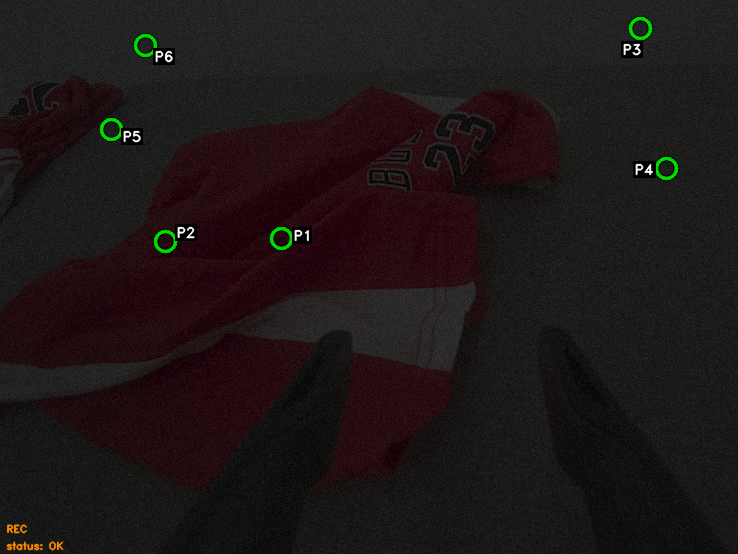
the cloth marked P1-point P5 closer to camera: The cloth marked P1.
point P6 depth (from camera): 0.771 m.
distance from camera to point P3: 0.431 m.
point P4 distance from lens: 0.234 m.
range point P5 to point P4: 0.496 m.
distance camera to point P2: 0.268 m.
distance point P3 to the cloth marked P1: 0.414 m.
